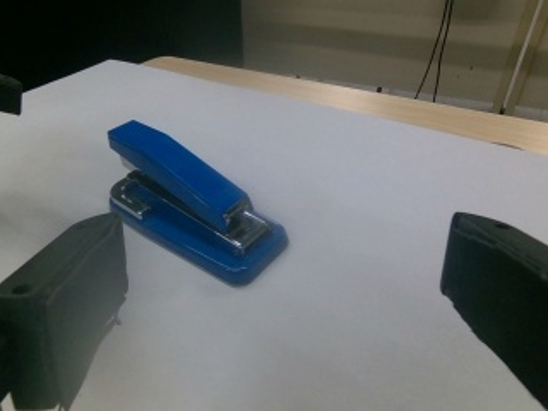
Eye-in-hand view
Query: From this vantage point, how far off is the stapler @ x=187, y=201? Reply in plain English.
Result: Looking through the camera, the stapler @ x=187, y=201 is about 21.7 centimetres away.
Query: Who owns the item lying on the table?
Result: I can't tell from the photo who owns it.
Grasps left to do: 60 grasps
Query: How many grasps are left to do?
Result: 60 grasps
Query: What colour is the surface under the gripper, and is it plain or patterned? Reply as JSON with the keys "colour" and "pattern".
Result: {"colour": "white", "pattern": "plain"}
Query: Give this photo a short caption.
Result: Blue stapler between dark gripper fingers
